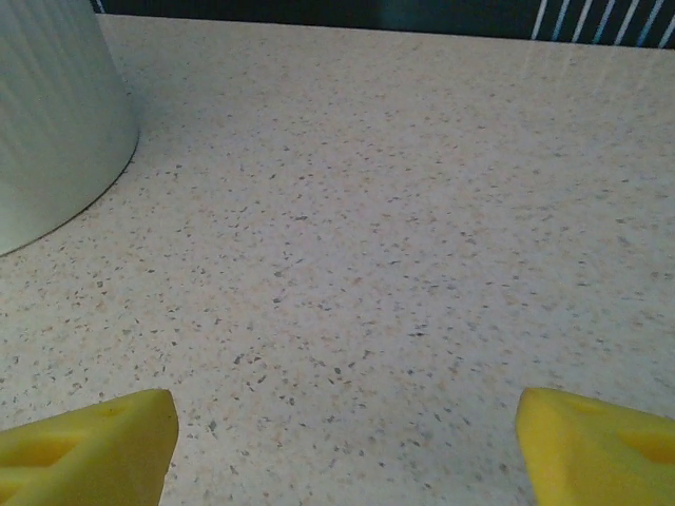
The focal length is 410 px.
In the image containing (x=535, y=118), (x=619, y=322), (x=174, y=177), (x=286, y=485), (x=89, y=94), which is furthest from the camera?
(x=535, y=118)

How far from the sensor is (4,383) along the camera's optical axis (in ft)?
0.634

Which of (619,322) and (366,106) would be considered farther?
(366,106)

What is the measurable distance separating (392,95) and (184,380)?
271 millimetres

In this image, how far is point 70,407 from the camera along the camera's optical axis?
184mm

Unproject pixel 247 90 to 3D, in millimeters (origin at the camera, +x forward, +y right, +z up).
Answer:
(361, -80, 147)

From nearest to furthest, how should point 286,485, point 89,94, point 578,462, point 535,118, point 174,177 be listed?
1. point 578,462
2. point 286,485
3. point 89,94
4. point 174,177
5. point 535,118

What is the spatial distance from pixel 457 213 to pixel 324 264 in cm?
8.8

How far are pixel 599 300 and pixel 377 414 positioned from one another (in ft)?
0.416

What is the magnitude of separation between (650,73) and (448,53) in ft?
0.555

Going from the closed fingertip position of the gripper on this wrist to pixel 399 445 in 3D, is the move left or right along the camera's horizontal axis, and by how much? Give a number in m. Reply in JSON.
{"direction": "right", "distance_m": 0.023}

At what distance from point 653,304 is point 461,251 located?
96 mm

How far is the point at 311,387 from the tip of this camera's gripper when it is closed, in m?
0.096

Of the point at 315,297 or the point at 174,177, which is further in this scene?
the point at 174,177

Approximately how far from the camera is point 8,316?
0.218 meters

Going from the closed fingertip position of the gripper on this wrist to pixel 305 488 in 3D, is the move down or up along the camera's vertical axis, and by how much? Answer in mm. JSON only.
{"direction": "down", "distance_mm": 55}

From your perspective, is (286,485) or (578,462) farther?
(286,485)

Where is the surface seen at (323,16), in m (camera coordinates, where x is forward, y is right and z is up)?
(0.439, -0.017, 0.258)

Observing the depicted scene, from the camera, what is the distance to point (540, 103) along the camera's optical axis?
324mm

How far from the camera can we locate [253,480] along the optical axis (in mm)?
162

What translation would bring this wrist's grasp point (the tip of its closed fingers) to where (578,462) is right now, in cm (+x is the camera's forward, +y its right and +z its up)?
(-2.2, 4.0, -0.1)

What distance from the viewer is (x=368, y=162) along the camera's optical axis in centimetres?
28.7

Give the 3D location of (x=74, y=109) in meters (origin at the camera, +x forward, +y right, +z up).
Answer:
(0.242, -0.157, 0.088)

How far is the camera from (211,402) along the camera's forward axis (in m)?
0.182

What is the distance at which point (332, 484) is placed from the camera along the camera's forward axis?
159mm

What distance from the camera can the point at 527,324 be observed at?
7.85 inches

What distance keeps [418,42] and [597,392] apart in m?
0.354
